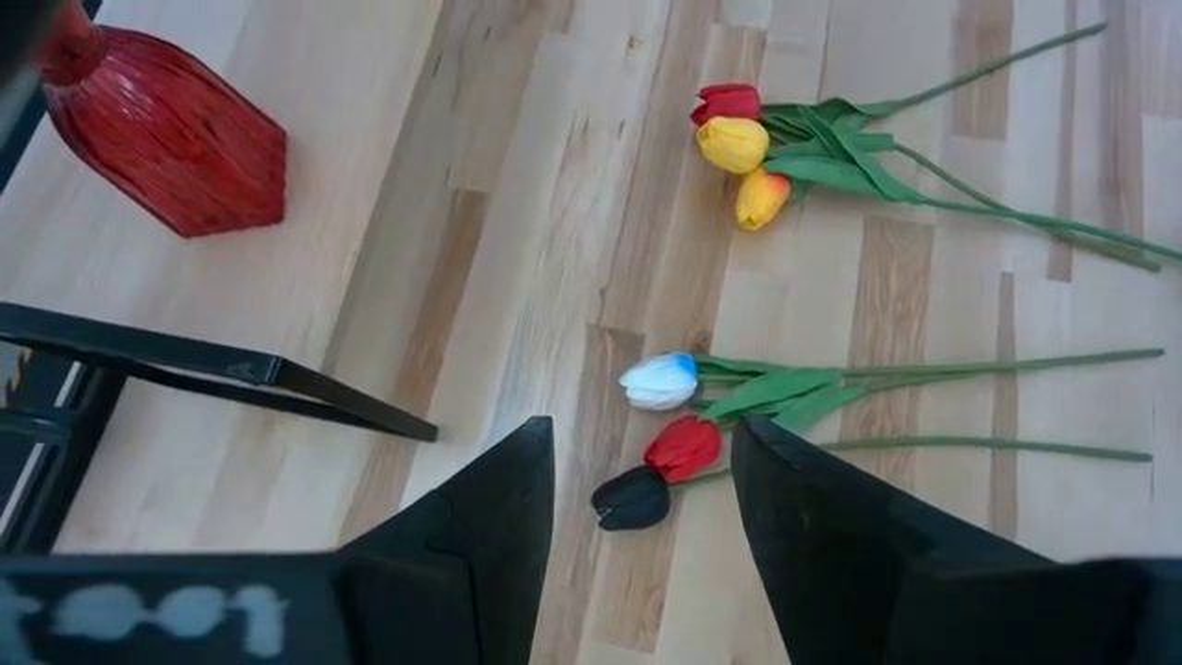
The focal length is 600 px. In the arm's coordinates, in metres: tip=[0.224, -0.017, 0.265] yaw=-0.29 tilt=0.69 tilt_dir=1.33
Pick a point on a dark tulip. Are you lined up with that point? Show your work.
Dark tulip: pixel (630, 499)
Going straight down, the gripper lands at: (632, 516)
Offset right in the image ≈ -0.001 m
Offset up in the image ≈ 0.009 m
Image right, in the arm's axes = (cos(yaw), sin(yaw)) = (cos(-0.29), sin(-0.29)) = (0.958, -0.286)
Image up, in the arm's axes = (-sin(yaw), cos(yaw)) = (0.286, 0.958)
Move = offset right × image right + offset up × image up = -0.001 × (0.958, -0.286) + 0.009 × (0.286, 0.958) = (0.002, 0.009) m
Target = tip + move = (0.224, -0.017) + (0.002, 0.009) = (0.226, -0.008) m
Length of the move = √(0.002² + 0.009²) = 0.009 m
Lined up (within 0.02 m)? 0.009 < 0.02, so yes
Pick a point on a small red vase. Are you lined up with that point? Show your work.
Small red vase: pixel (154, 120)
Going straight down, the gripper lands at: (632, 516)
Offset right in the image ≈ -0.184 m
Offset up in the image ≈ 0.136 m
Image right, in the arm's axes = (cos(yaw), sin(yaw)) = (cos(-0.29), sin(-0.29)) = (0.958, -0.286)
Image up, in the arm's axes = (-sin(yaw), cos(yaw)) = (0.286, 0.958)
Move = offset right × image right + offset up × image up = -0.184 × (0.958, -0.286) + 0.136 × (0.286, 0.958) = (-0.137, 0.183) m
Target = tip + move = (0.224, -0.017) + (-0.137, 0.183) = (0.087, 0.166) m
Length of the move = √((-0.137)² + 0.183²) = 0.229 m
Lined up (within 0.02 m)? 0.229 ≥ 0.02, so no
